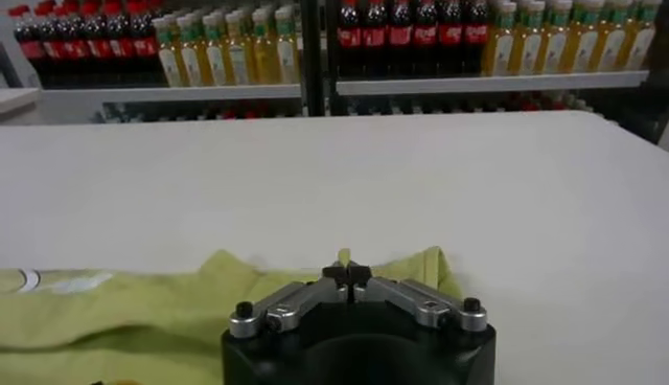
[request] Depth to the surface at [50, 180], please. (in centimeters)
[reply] ~43.6 cm
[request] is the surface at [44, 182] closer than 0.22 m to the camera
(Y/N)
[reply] N
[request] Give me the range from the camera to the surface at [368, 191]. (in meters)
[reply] ~0.384 m
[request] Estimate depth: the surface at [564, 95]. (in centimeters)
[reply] ~121.5 cm
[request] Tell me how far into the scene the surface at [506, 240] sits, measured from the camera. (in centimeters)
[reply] ~31.0 cm
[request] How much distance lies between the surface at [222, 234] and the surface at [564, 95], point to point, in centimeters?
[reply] ~133.0 cm
